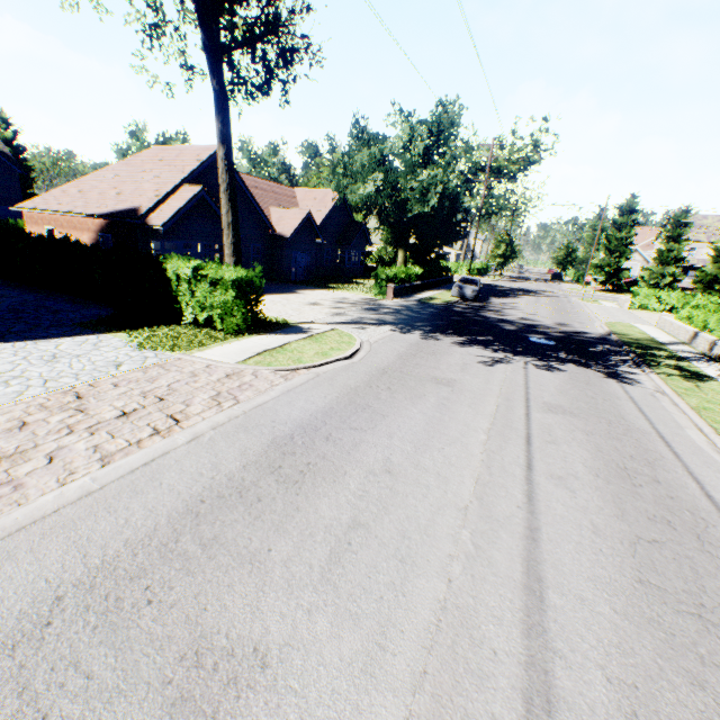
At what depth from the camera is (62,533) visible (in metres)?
3.98

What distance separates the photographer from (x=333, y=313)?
17.5 metres

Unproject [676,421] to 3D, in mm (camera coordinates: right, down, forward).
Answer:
(7697, 1490, 8750)

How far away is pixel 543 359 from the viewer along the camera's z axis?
12992 mm

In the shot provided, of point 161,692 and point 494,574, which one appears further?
point 494,574

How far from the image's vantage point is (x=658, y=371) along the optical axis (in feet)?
41.0

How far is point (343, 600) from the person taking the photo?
3.56m

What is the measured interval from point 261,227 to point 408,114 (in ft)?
55.5

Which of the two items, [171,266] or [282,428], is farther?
[171,266]

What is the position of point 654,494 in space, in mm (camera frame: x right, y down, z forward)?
(4680, 2139, 5727)

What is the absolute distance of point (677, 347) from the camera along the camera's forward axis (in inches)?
673

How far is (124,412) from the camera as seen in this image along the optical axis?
6504mm

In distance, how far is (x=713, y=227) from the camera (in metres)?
56.4

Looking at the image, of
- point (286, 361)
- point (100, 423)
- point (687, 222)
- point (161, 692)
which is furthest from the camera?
point (687, 222)

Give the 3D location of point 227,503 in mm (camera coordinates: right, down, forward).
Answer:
(-1708, 1854, 4652)

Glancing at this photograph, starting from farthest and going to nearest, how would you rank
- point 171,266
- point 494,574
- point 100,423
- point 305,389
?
point 171,266
point 305,389
point 100,423
point 494,574

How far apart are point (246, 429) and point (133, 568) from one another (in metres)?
2.91

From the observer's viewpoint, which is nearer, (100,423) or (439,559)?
(439,559)

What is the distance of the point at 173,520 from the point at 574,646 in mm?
4386

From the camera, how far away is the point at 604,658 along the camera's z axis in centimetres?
326

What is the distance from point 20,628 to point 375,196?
29296 millimetres

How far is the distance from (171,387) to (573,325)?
830 inches

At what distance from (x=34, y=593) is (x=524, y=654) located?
4.52 metres
